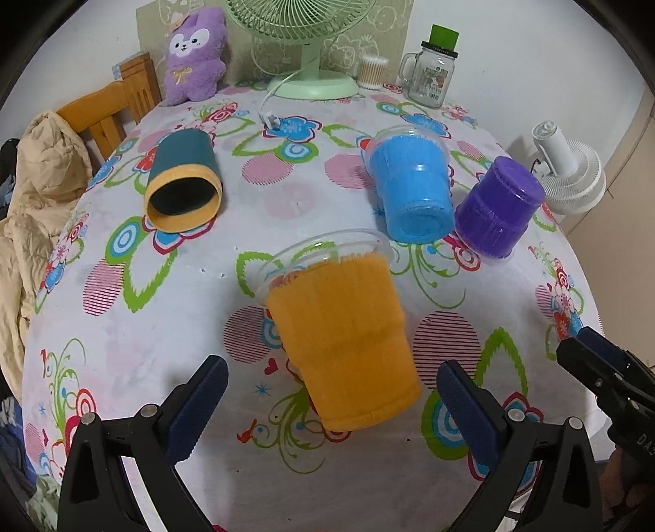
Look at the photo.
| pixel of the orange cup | [344, 335] |
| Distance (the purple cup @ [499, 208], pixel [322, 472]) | 9 inches |
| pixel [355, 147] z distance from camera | 10 inches |
